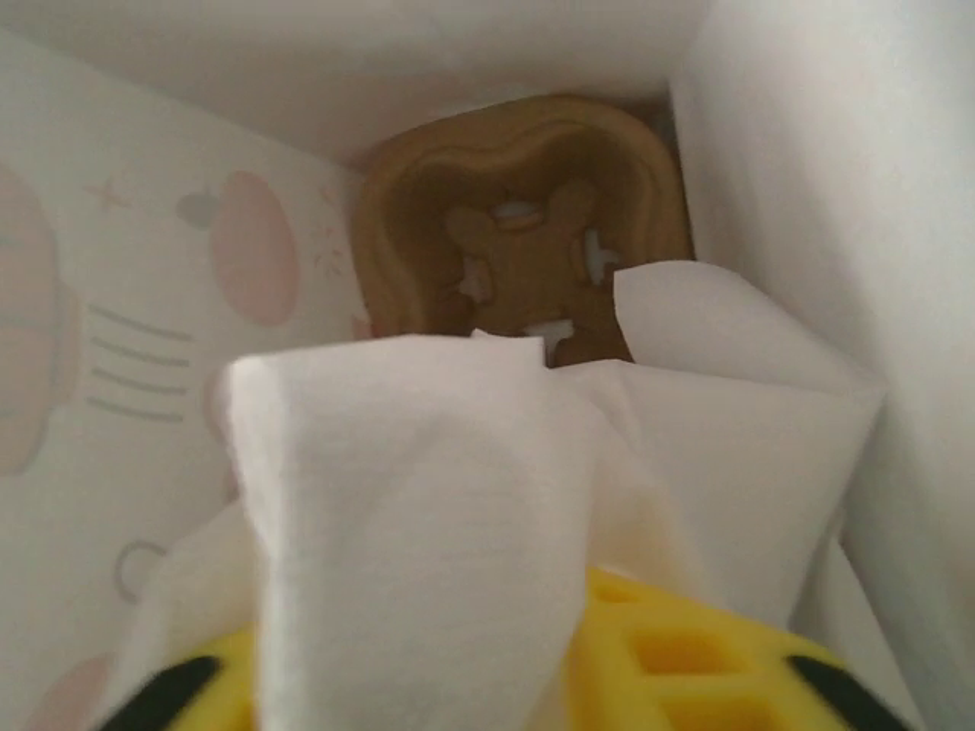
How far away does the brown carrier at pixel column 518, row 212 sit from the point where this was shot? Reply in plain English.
The brown carrier at pixel column 518, row 212 sits 21.9 cm from the camera.

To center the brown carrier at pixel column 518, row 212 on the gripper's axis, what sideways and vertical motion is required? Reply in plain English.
To center the brown carrier at pixel column 518, row 212 on the tool axis, the gripper moves 0.9 cm right and 2.8 cm up.

